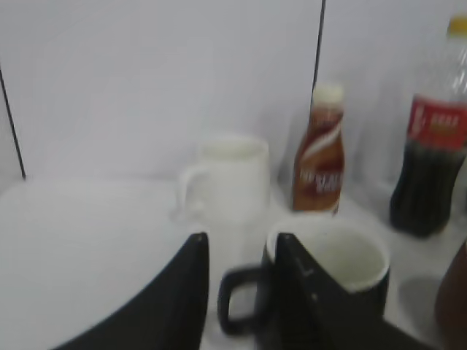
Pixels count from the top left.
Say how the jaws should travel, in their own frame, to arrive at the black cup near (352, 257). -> 8.2 centimeters to the right, then 8.2 centimeters down, then 12.1 centimeters forward
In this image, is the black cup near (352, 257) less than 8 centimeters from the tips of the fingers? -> no
